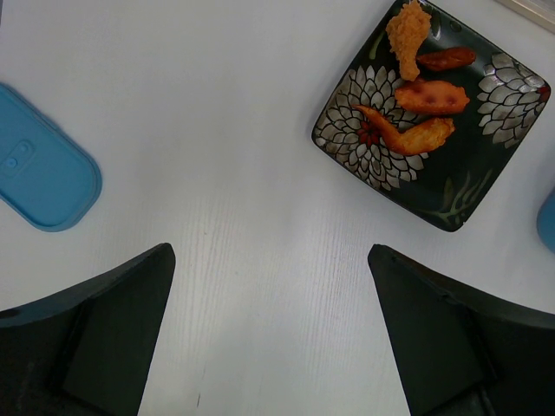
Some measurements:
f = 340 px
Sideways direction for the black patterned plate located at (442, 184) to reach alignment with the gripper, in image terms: left.
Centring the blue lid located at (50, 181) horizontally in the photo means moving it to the right.
